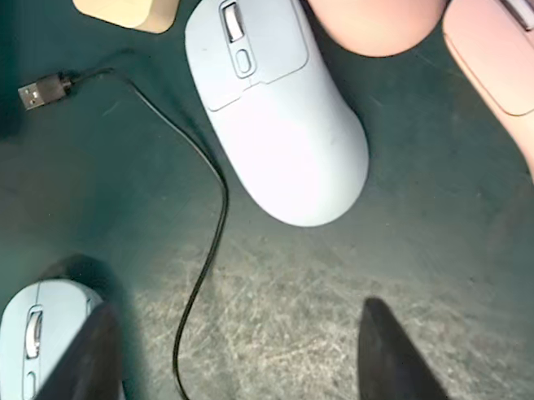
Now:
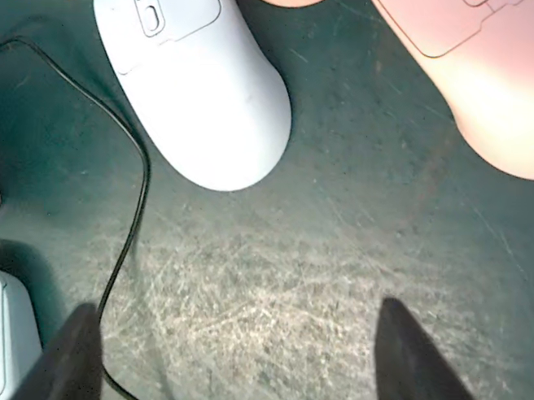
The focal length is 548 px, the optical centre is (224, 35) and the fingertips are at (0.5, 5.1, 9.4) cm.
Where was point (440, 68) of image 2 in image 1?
[520, 126]
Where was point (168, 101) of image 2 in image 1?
[254, 139]
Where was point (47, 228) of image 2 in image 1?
[127, 248]
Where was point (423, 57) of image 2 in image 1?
[504, 114]
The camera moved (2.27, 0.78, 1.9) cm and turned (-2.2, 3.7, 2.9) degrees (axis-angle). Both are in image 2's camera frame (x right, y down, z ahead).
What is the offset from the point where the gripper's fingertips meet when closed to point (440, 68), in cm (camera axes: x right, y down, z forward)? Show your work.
Match in image 1: (520, 126)
Lens distortion: small
Without the rotation = (520, 126) rotated by (2.2, -3.7, -2.9) degrees = (478, 88)
Parallax in x = 478 − 440 = 38 px
Pixels from centre = 478 − 224 = 254 px
Depth = (focal length × move right − pixels from centre × move ahead) / parallax = (548 × 2.27 − 254 × 1.9) / 38 = (1243.96 − 482.6) / 38 = 761.36 / 38 = 20.0 cm
Right of the camera = (x − centre x) × depth / focal length = (440 − 224) × 20.0 / 548 = 7.9 cm
Down from the camera = (y − centre y) × depth / focal length = (68 − 35) × 20.0 / 548 = 1.2 cm
From the fingertips = (right, down, depth) − fingertips = (7.9, 1.2, 20.0) − (0.5, 5.1, 9.4) = (7.4, -3.9, 10.6) cm
Would closing now pinch that exact spot? no
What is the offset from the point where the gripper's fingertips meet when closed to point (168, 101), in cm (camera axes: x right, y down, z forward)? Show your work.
Match in image 1: (254, 139)
Lens distortion: small
Without the rotation = (254, 139) rotated by (2.2, -3.7, -2.9) degrees = (223, 116)
Parallax in x = 223 − 168 = 55 px
Pixels from centre = 223 − 224 = -1 px
Depth = (focal length × move right − pixels from centre × move ahead) / parallax = (548 × 2.27 − (-1) × 1.9) / 55 = (1243.96 − (-1.9)) / 55 = 1245.86 / 55 = 22.7 cm
Right of the camera ≈ -2.3 cm
Down from the camera ≈ 2.5 cm
From the fingertips = (right, down, depth) − fingertips = (-2.3, 2.5, 22.7) − (0.5, 5.1, 9.4) = (-2.8, -2.6, 13.3) cm
Would closing now pinch that exact spot? no
